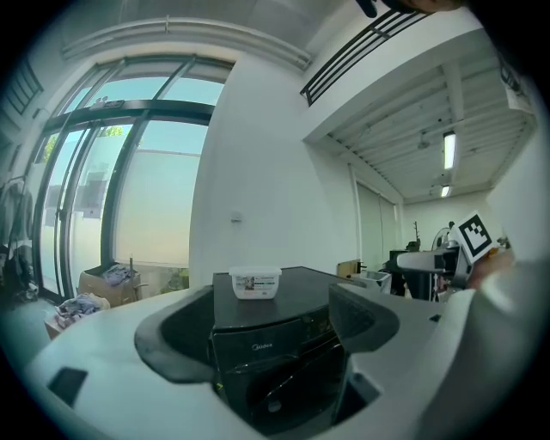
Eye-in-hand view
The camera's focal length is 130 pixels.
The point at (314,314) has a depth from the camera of 312 mm.
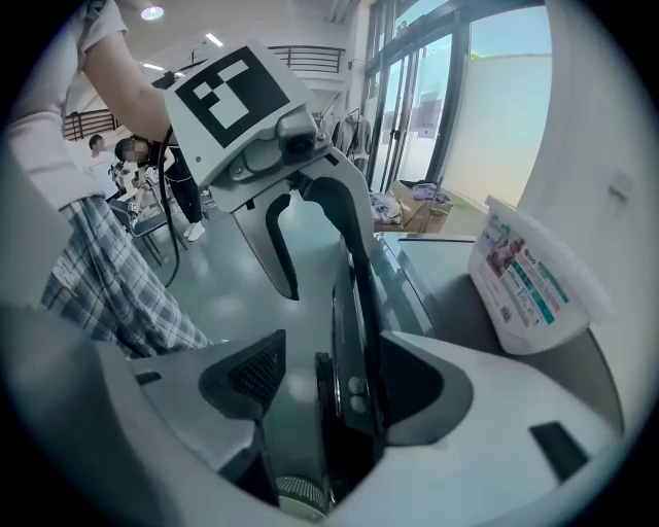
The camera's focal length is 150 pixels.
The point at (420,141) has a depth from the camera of 1413 mm.
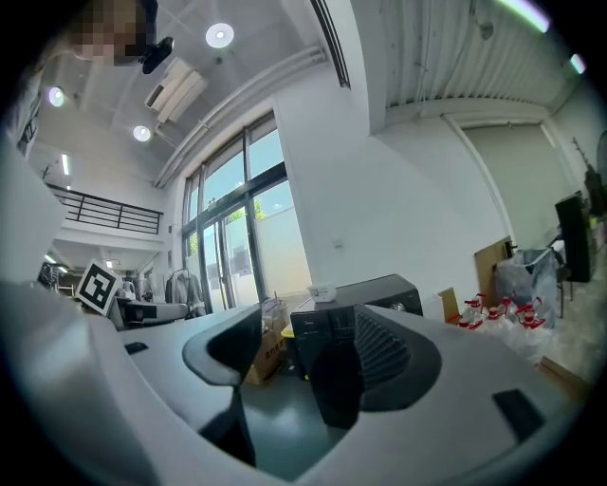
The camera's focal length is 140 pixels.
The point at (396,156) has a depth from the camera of 1315 mm.
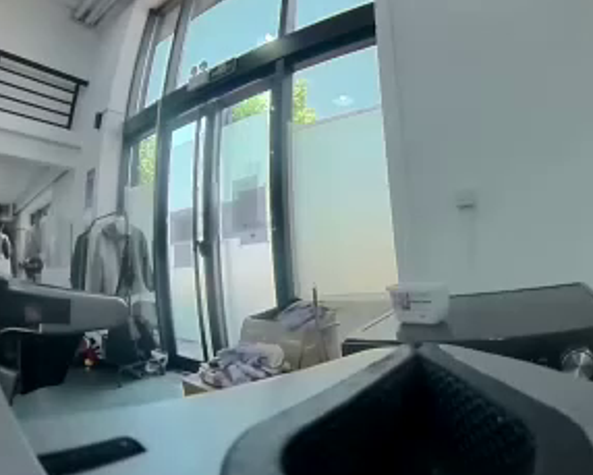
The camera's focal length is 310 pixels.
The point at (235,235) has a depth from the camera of 2804 mm.
